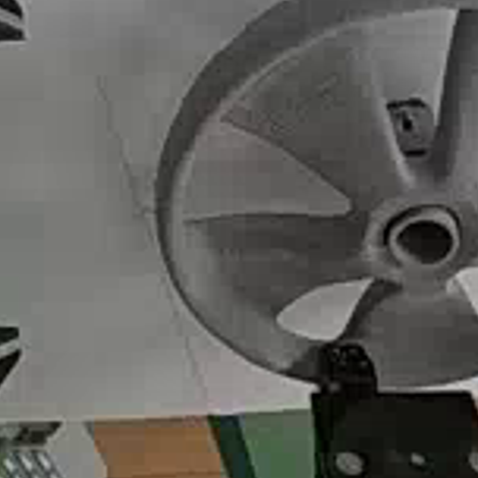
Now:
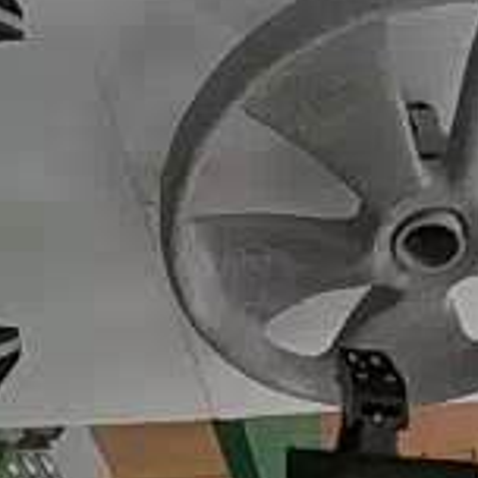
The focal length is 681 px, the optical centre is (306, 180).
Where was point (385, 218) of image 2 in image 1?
[374, 216]
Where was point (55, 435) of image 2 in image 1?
[51, 431]
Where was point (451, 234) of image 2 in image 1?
[443, 229]
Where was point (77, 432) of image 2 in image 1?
[74, 429]
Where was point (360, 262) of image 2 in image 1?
[355, 258]
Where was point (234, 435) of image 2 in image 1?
[229, 432]
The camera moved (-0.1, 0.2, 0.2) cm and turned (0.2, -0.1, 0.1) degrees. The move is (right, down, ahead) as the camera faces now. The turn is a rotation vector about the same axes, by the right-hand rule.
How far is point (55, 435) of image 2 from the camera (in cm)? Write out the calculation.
Same point in image 1: (51, 431)
Lens distortion: small
With the camera's turn undone = (51, 431) rotated by (-0.2, 0.1, -0.1) degrees = (52, 434)
Disparity in x = 52 - 55 = -3 px, too small to triangulate
Estimated depth ~ 135.3 cm
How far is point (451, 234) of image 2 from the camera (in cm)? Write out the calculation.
Same point in image 1: (443, 229)
Lens distortion: small
With the camera's turn undone = (443, 229) rotated by (-0.2, 0.1, -0.1) degrees = (444, 231)
Disparity in x = 444 - 451 = -7 px, too small to triangulate
Estimated depth ~ 36.6 cm
